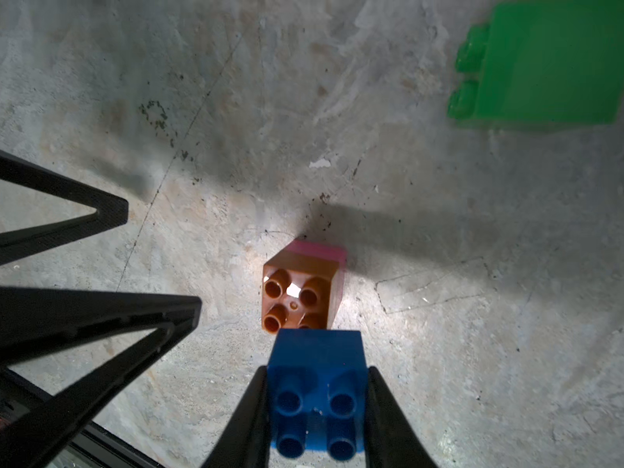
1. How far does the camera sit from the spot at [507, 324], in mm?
132 mm.
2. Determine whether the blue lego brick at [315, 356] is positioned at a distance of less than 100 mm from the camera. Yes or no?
Yes.
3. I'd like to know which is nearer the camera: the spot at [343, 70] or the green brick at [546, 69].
The green brick at [546, 69].
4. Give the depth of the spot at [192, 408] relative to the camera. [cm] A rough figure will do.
21 cm.
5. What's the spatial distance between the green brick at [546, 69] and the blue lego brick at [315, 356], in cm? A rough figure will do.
11 cm.
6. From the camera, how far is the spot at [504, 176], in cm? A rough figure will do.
12 cm.
